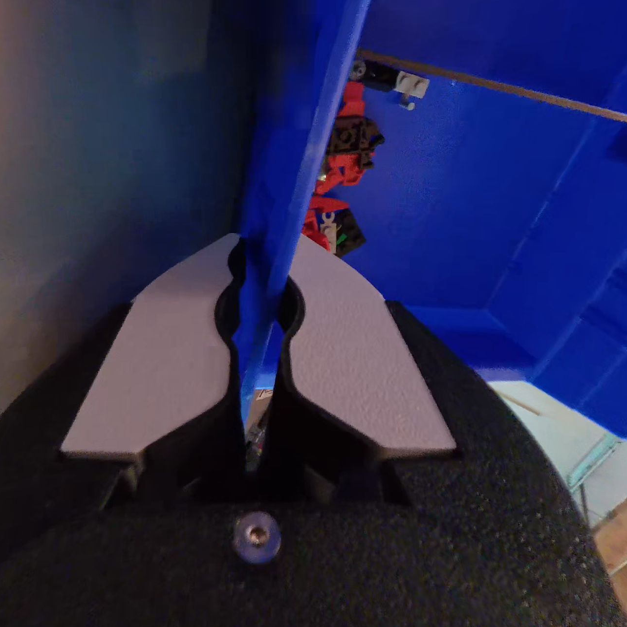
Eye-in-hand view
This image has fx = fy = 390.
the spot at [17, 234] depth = 3.6 inches
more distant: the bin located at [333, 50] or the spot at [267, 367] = the spot at [267, 367]
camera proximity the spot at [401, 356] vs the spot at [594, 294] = the spot at [401, 356]
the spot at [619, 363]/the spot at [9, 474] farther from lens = the spot at [619, 363]
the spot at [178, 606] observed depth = 1.8 inches
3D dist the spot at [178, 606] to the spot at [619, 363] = 9.7 inches
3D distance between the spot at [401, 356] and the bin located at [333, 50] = 2.5 inches
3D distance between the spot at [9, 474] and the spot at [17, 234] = 2.4 inches
